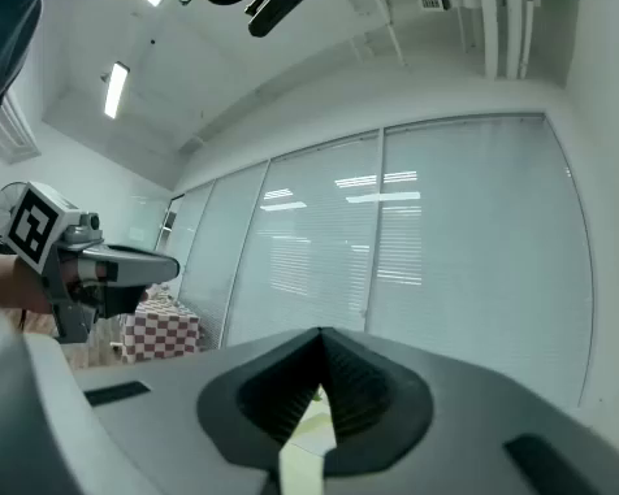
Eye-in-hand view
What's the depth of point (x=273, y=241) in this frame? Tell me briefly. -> Roughly 1.38 m.
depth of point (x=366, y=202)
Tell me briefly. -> Estimated at 1.06 m.
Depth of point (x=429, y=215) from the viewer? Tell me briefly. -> Maybe 0.85 m.
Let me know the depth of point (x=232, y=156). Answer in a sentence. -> It's roughly 2.11 m from the lens.
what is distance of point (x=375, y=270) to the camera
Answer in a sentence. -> The depth is 0.94 m.
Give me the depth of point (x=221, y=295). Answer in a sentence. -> Point (x=221, y=295) sits about 1.53 m away.
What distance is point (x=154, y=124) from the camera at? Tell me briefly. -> Approximately 2.43 m.
